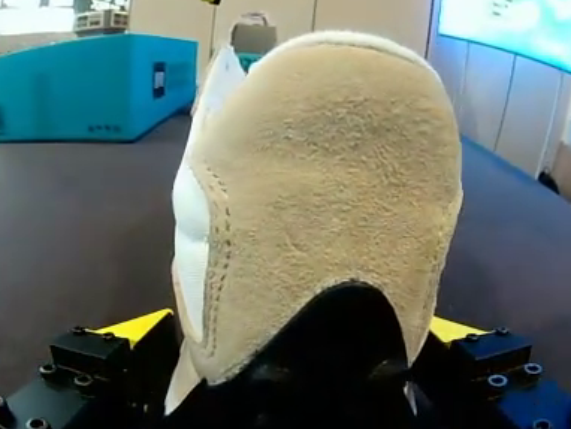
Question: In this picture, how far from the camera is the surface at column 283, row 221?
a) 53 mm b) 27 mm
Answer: a) 53 mm

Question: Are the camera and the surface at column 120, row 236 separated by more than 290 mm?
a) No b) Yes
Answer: a) No

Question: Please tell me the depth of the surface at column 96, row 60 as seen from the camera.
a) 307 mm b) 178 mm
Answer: a) 307 mm

